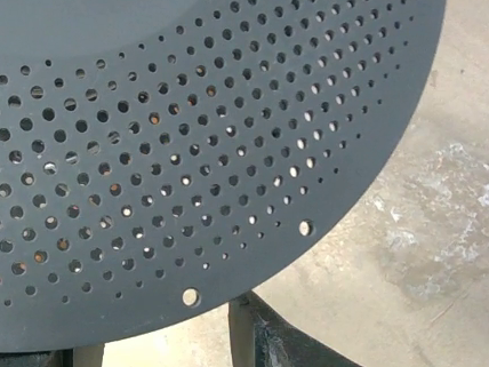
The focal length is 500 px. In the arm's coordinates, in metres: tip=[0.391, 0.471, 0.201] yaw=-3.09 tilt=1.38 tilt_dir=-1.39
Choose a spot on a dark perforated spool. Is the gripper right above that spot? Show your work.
Dark perforated spool: at (9, 162)
Spot straight below the gripper: (165, 295)
Offset right in the picture ≈ 0.015 m (as if seen from straight overhead; perspective puts the point's pixel left of the landing spot)
Offset up in the picture ≈ 0.002 m
Picture right, in the arm's axes = (cos(yaw), sin(yaw)) = (cos(-3.09), sin(-3.09)) = (-0.999, -0.052)
Picture up, in the arm's axes = (-sin(yaw), cos(yaw)) = (0.052, -0.999)
Move = offset right × picture right + offset up × picture up = 0.015 × (-0.999, -0.052) + 0.002 × (0.052, -0.999) = (-0.015, -0.003) m
Target = tip + move = (0.391, 0.471) + (-0.015, -0.003) = (0.376, 0.468) m
Distance to move = √((-0.015)² + (-0.003)²) = 0.015 m
Lined up (within 0.02 m)? 0.015 < 0.02, so yes
